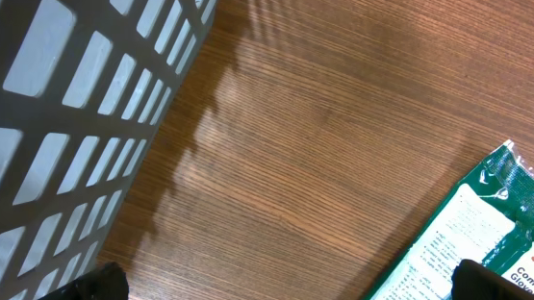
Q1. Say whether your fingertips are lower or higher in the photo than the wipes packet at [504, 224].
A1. lower

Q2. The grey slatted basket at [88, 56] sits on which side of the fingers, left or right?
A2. left

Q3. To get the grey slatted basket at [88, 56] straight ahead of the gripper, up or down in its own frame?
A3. up

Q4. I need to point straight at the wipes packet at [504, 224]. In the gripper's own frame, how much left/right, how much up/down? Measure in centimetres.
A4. 17 centimetres to the right, 8 centimetres down

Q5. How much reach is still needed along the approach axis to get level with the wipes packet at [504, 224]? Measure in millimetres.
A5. 133 millimetres

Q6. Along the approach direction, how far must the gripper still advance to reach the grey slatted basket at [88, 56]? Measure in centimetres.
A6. 4 centimetres

